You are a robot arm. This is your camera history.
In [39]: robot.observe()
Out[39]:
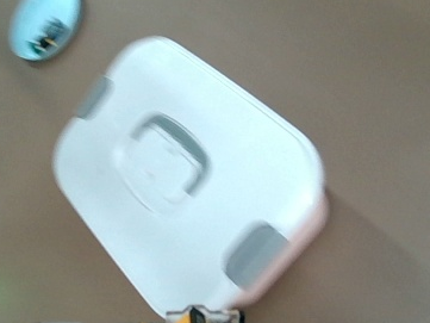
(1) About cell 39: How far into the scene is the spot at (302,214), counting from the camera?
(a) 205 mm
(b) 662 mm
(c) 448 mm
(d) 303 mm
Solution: (c) 448 mm
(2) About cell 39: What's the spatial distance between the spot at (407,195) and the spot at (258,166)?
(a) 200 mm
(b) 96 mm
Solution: (a) 200 mm
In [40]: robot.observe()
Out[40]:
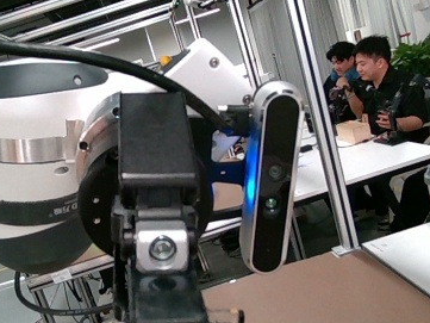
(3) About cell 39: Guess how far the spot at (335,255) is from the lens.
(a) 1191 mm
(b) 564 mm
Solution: (b) 564 mm
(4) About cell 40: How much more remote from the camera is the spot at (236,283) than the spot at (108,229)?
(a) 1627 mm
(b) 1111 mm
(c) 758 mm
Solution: (b) 1111 mm
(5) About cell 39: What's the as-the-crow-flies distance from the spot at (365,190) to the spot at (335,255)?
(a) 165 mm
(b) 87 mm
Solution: (b) 87 mm
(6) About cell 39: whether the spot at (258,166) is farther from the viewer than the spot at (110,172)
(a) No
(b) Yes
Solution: (a) No
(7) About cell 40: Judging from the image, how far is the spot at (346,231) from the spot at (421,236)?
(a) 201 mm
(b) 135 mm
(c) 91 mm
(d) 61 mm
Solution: (a) 201 mm
